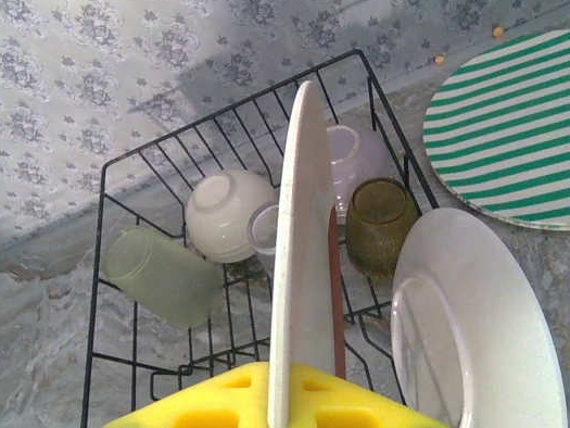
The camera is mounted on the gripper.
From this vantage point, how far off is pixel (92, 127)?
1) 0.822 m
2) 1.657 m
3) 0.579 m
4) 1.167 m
3
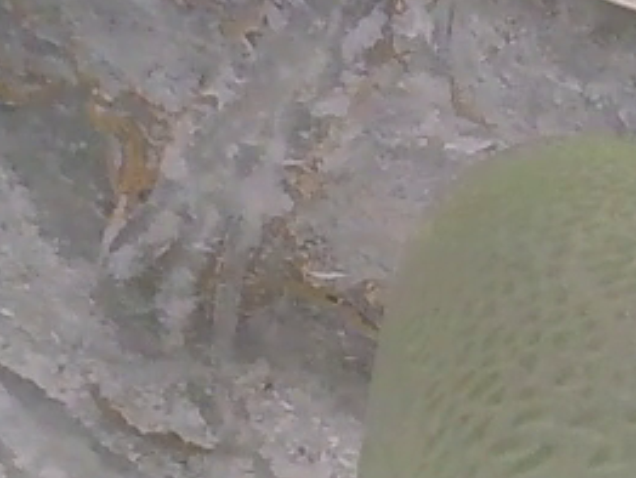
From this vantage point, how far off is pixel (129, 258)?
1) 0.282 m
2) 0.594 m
1
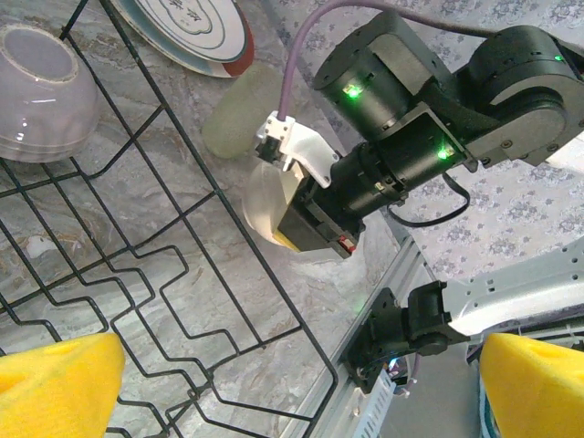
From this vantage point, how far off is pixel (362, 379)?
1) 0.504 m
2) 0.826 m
1
